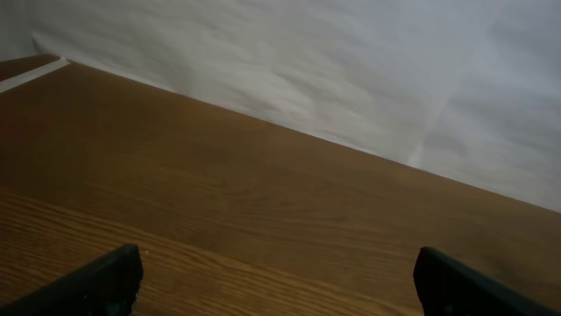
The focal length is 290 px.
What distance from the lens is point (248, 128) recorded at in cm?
59.2

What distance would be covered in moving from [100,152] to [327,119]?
1.432 feet

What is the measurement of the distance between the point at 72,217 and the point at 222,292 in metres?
0.178

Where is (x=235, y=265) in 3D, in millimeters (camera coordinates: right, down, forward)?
(-41, 112, 299)

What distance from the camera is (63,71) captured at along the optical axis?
587 millimetres

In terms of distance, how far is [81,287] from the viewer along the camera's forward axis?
7.2 centimetres

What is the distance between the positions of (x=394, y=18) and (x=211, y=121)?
0.393 metres

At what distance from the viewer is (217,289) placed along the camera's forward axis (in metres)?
0.272

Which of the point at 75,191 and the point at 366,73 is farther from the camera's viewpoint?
the point at 366,73

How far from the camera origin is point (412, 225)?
45.1 cm

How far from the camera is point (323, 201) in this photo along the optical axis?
0.440 meters

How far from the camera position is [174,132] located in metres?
0.494

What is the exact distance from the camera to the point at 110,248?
277 mm

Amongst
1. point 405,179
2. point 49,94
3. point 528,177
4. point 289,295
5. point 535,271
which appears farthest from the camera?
point 528,177

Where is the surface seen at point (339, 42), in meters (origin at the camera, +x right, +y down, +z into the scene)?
(0.127, -0.225, 0.548)

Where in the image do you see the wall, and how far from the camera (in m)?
(351,71), 0.572 m

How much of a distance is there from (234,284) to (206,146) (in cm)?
26.5
